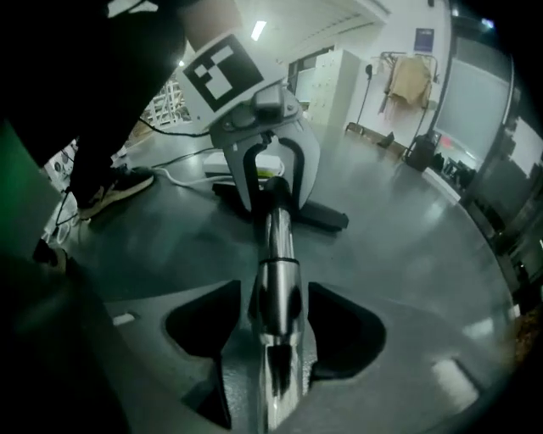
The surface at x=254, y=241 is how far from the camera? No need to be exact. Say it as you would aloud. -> Two hundred fifteen millimetres
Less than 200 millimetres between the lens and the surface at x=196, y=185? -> No
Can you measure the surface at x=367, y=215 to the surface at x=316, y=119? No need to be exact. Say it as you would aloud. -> Three thousand one hundred sixty-one millimetres
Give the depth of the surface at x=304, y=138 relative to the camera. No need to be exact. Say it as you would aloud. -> One hundred forty-four millimetres
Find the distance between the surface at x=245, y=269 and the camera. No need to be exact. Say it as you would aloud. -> One hundred eighty-two millimetres
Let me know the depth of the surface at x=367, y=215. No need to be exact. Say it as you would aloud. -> Two hundred eighty-four millimetres
